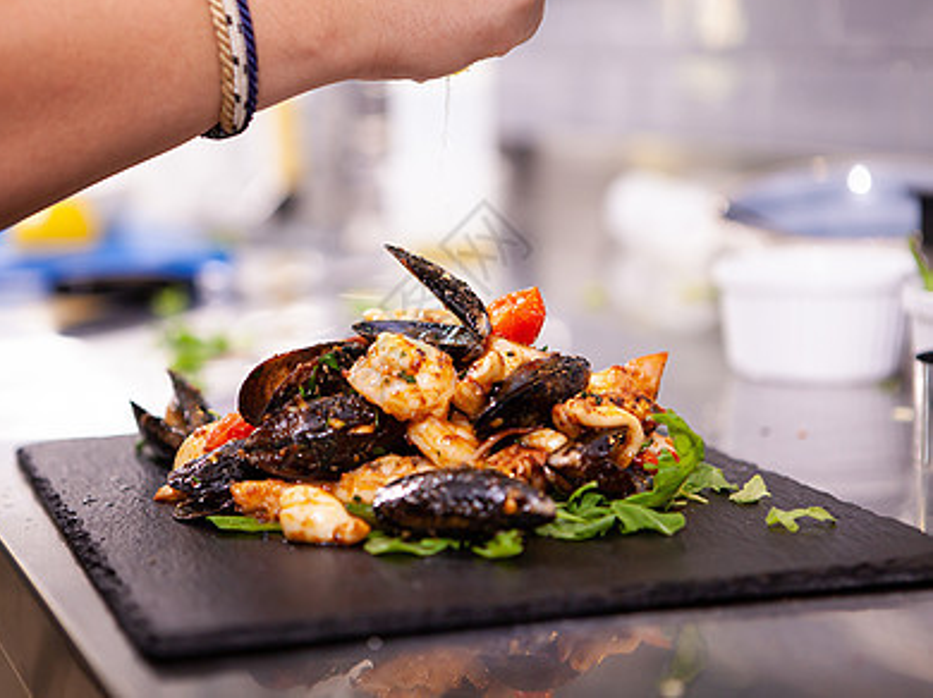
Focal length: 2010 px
The maximum extent of the seafood dish at column 419, row 429 is roughly 19.9 cm.
The real width of the white bowl at column 814, row 311 is roughly 9.9 cm.
Based on the photo, the length of the mussel at column 460, row 503 is estimated at 6.3 cm.
Of the white bowl at column 814, row 311 and the cooked prawn at column 405, row 376, the camera is closer to the cooked prawn.
The cooked prawn at column 405, row 376 has a width of 3.0 cm.
